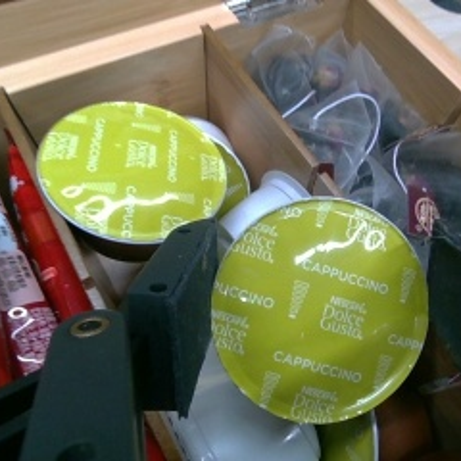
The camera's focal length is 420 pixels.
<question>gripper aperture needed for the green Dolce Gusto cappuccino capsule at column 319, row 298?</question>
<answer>0.045 m.</answer>
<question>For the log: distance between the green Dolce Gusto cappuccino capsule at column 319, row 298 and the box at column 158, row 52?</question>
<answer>0.110 m.</answer>
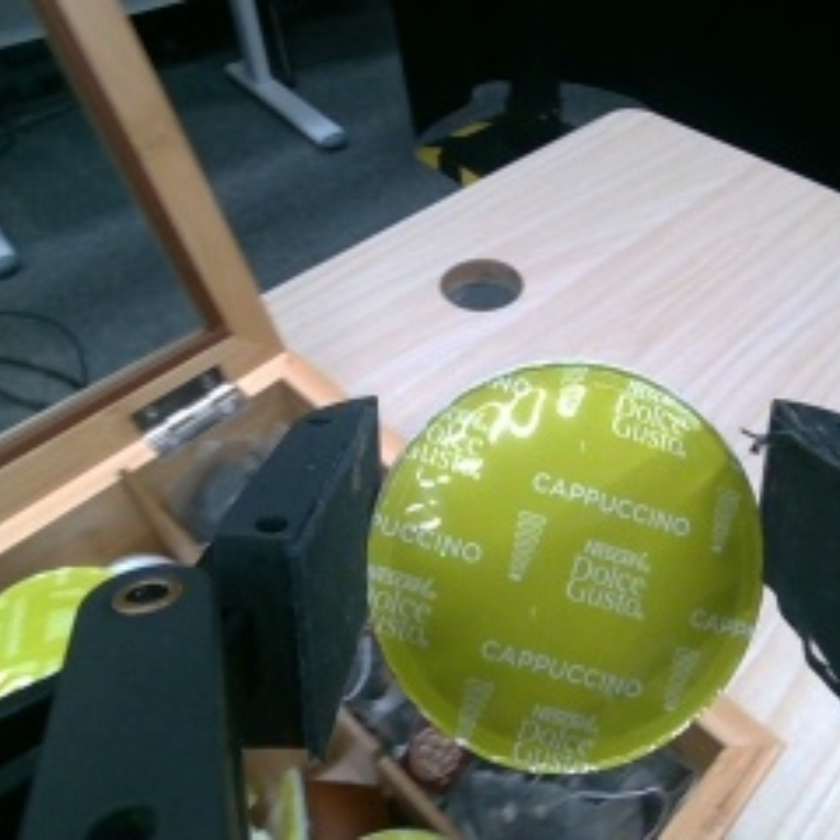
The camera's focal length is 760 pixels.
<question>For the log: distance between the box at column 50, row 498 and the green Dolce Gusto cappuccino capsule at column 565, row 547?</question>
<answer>0.245 m.</answer>
